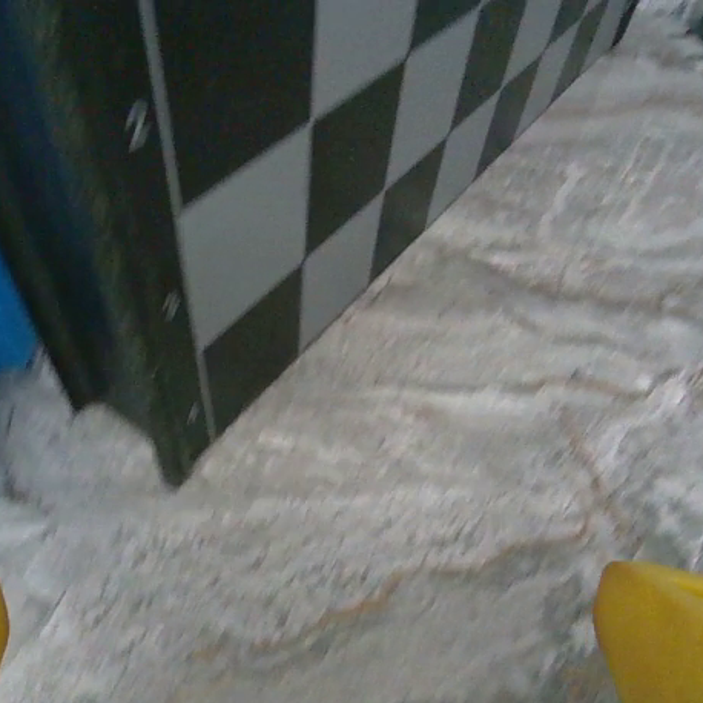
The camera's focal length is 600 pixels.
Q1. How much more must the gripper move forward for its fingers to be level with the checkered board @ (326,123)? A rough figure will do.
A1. 3 in

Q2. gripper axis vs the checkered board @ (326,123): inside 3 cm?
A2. No

